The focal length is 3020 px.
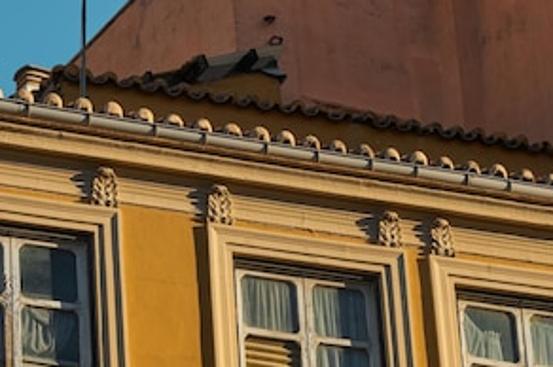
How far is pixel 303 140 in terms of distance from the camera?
2355 cm

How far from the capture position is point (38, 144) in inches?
874

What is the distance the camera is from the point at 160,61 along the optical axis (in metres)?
33.7

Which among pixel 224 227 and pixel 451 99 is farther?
pixel 451 99

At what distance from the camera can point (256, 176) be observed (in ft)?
75.2

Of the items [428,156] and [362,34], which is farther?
[362,34]

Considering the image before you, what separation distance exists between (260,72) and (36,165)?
5881mm

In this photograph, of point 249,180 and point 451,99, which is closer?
point 249,180

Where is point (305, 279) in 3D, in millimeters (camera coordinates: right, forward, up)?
(222, 22880, -725)

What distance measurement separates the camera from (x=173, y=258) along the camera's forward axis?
22.5 meters

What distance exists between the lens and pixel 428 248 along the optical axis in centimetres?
2341

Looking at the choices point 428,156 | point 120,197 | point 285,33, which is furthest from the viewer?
point 285,33

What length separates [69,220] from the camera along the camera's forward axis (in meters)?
22.1

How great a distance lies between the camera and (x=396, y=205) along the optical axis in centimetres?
2341

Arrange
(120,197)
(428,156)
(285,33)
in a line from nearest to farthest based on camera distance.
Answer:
(120,197) → (428,156) → (285,33)

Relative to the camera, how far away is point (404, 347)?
74.9ft

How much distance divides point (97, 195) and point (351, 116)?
5020mm

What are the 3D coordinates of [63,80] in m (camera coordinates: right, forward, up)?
(-1.85, 26.35, 0.90)

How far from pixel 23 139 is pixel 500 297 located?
4.04 meters

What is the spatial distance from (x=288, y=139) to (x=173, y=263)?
4.83ft

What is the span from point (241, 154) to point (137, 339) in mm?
1820

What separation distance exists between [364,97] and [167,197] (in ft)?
33.6

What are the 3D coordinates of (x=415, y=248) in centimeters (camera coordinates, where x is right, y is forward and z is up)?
(108, 2337, -51)
